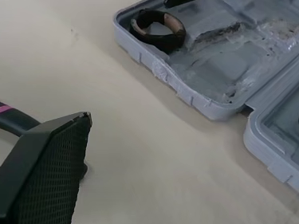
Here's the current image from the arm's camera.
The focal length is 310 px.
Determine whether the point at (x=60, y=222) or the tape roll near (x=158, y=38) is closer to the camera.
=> The point at (x=60, y=222) is nearer.
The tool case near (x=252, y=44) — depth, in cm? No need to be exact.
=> The depth is 26 cm.
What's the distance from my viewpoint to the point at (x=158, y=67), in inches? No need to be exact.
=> That's 9 in.
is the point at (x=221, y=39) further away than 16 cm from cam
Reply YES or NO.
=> YES
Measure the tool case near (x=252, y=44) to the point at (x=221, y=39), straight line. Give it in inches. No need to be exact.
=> I get 1 in.
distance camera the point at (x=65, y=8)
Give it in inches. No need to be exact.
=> I'd say 11 in.
